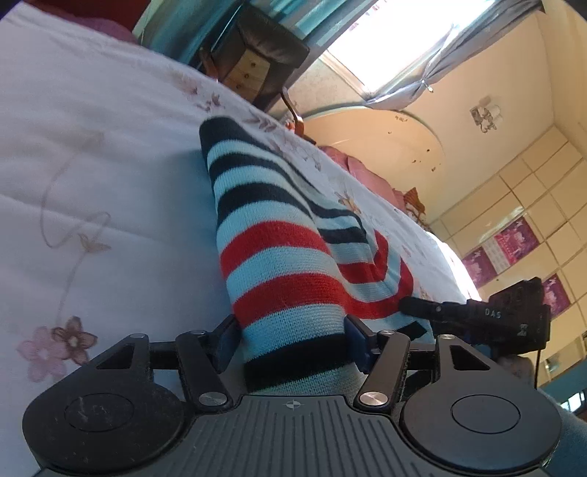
**Which is further off, pixel (x=474, y=305) or pixel (x=423, y=45)?**
Pixel (x=423, y=45) is further away.

**Which is further off, pixel (x=430, y=292) or pixel (x=321, y=75)?**
Pixel (x=321, y=75) is further away.

**Which is further off, pixel (x=101, y=316) or pixel (x=511, y=154)?**
Pixel (x=511, y=154) is further away.

